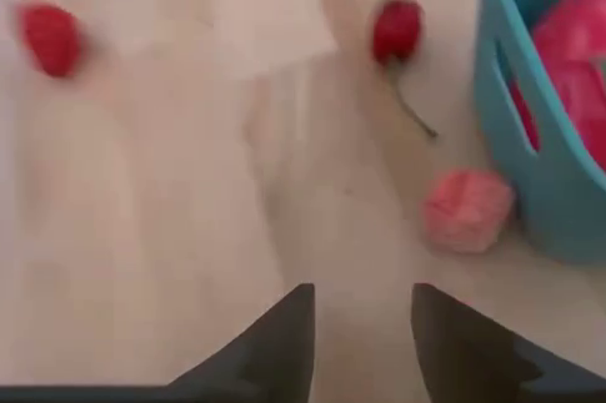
Relative to the jaws and in their own frame, the red strawberry seen at (49, 25) is 13 cm left, 8 cm up and 9 cm forward.
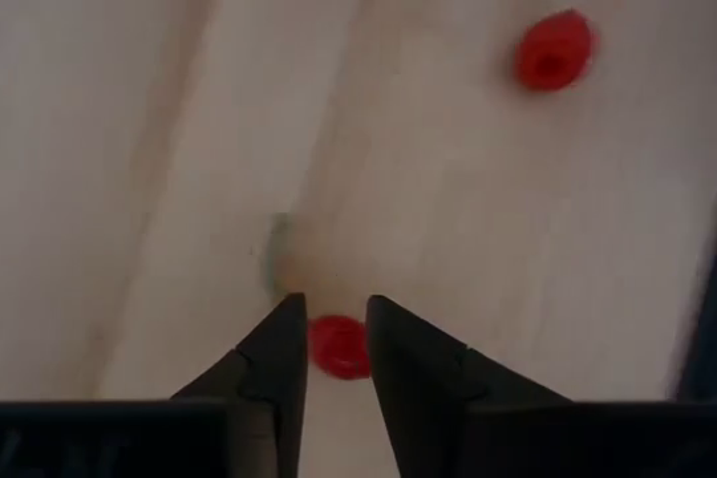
Relative to the jaws and in their own frame, the small red cherry seen at (555, 45) is 7 cm right, 7 cm up and 6 cm forward.
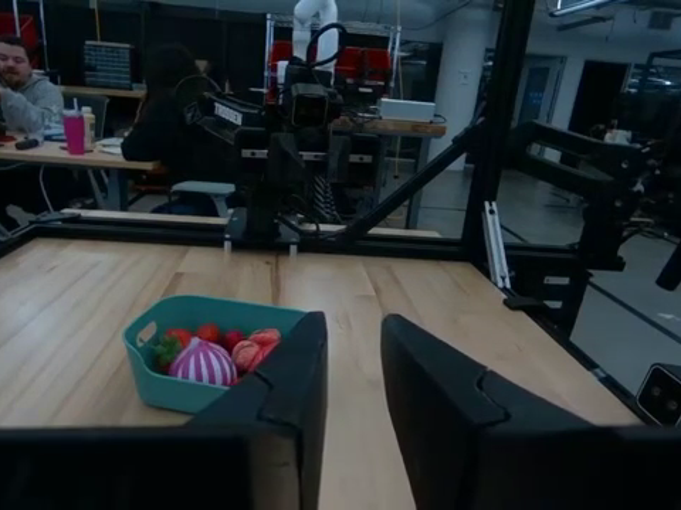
Relative to the jaws and in their own frame, the purple striped ball is 10 cm left, 15 cm down and 22 cm forward.
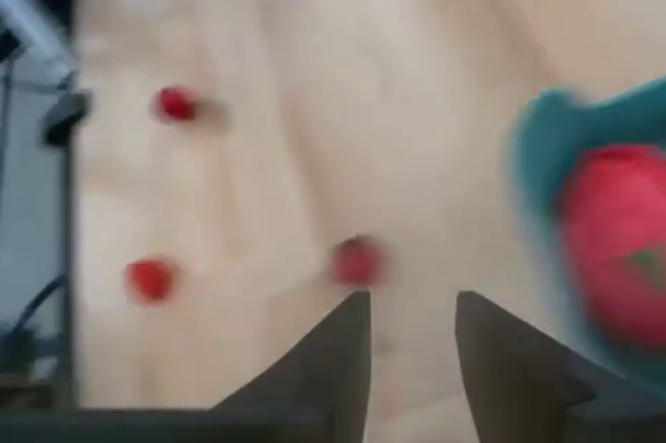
Relative to the jaws and in their own frame, the teal tupperware is 9 cm right, 4 cm up and 7 cm forward.
